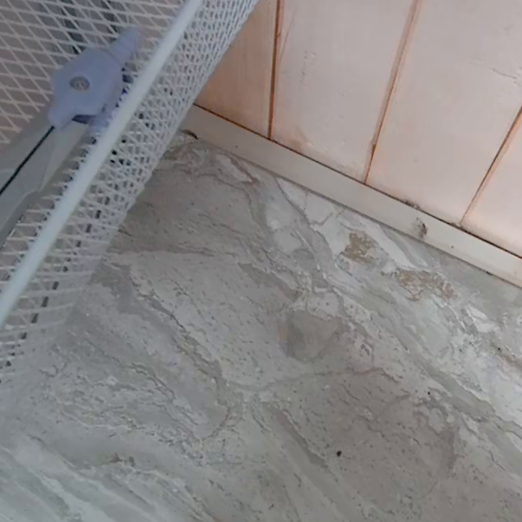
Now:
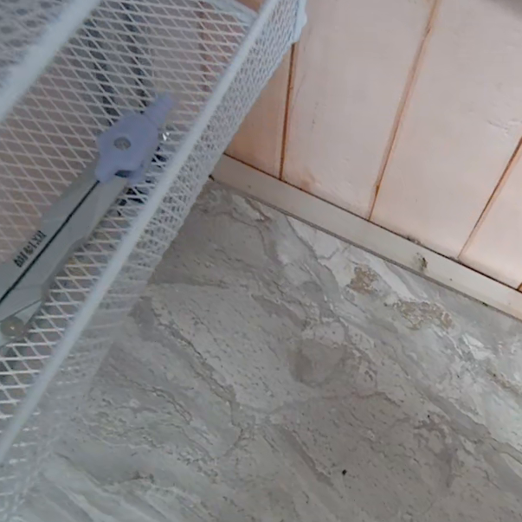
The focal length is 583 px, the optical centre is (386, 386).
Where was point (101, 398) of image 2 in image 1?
[76, 375]
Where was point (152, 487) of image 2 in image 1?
[133, 471]
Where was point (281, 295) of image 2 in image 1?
[271, 264]
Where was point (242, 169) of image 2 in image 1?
[228, 127]
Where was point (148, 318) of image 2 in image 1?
[126, 288]
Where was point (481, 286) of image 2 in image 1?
[485, 253]
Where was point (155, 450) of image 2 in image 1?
[135, 431]
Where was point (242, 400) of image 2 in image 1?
[229, 376]
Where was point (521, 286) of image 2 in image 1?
out of view
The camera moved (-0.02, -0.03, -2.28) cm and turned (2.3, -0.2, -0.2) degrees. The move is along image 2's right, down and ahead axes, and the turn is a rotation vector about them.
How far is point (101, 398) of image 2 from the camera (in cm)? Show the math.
In image 1: (76, 375)
Lens distortion: small
Without the rotation = (76, 375) rotated by (-2.3, 0.2, 0.2) degrees = (79, 397)
Shift in x = 79 - 101 = -22 px
Pixels from centre = 79 - 386 = -307 px
Depth = (focal length · move right - pixels from centre · move ahead) / shift = (583 · (-0.02) - (-307) · (-2.28)) / (-22) = (-11.66 - 699.96) / (-22) = -711.62 / (-22) = 32.3 cm
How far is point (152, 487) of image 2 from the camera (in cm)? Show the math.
In image 1: (133, 471)
Lens distortion: small, but non-square pixels can throw off triangulation
Estimated depth ≈ 30.7 cm
